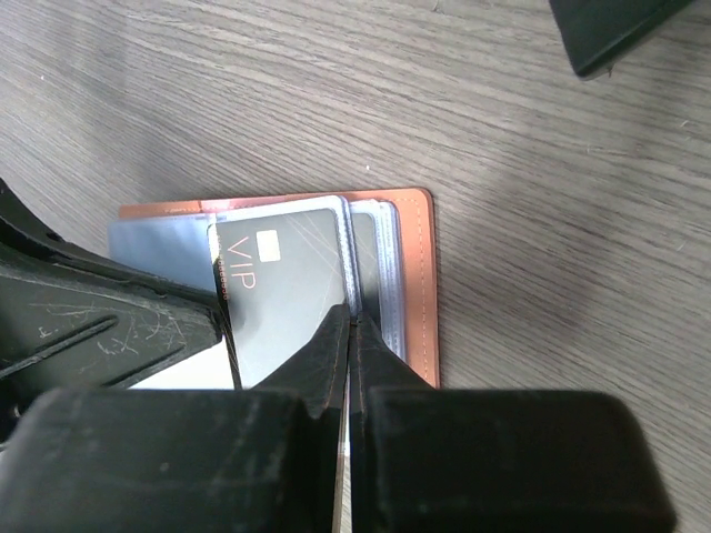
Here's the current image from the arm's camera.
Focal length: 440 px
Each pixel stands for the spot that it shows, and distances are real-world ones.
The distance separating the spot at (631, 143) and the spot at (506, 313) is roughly six centimetres.
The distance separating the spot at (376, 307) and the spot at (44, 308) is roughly eleven centimetres.
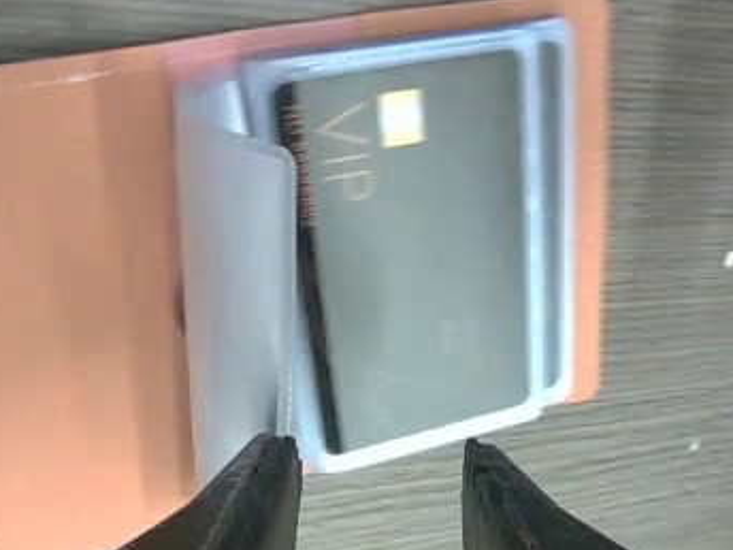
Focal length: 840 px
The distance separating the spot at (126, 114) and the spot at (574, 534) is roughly twelve centimetres.
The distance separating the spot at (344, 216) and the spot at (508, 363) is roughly six centimetres.
